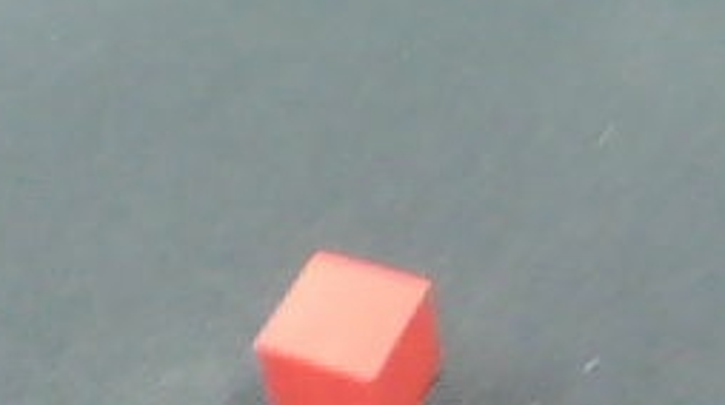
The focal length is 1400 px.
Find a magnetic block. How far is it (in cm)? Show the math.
Location: (349, 346)
Endpoints: (261, 335), (438, 339)
Size in the image = √((438 − 261)² + (339 − 335)²) = 177 px
Real size ≈ 4.8 cm
Distance = focal length × real size ÷ size in the image = 1400 × 4.8 ÷ 177 = 38.0 cm
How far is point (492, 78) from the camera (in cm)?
48.3
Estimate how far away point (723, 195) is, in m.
0.43
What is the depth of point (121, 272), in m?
0.43
